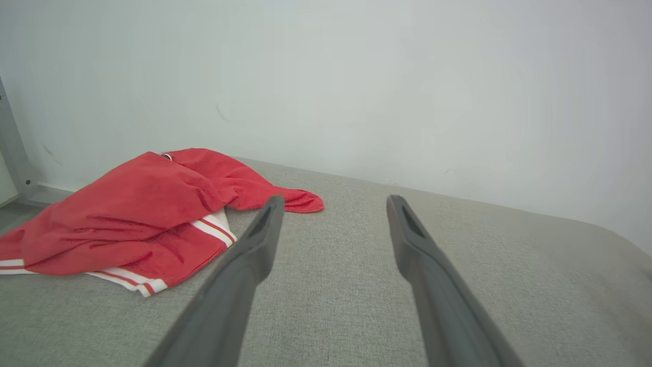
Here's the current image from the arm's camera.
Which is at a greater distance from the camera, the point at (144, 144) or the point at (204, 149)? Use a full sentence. Between the point at (144, 144) and the point at (204, 149), the object deeper in the scene is the point at (144, 144).
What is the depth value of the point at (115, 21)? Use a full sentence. From where the picture was taken, the point at (115, 21) is about 19.8 inches away.
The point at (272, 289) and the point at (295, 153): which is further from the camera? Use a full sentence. Between the point at (272, 289) and the point at (295, 153), the one lying at greater depth is the point at (295, 153).
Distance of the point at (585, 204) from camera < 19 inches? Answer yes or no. no
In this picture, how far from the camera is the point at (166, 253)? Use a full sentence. The z-distance from the camera to the point at (166, 253) is 9.2 inches.
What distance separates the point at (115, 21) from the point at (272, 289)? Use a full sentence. In the real scene, the point at (115, 21) and the point at (272, 289) are separated by 24.7 inches, point to point.
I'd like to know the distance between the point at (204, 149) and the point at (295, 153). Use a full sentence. A straight line from the point at (204, 149) to the point at (295, 153) would be 11.8 inches long.
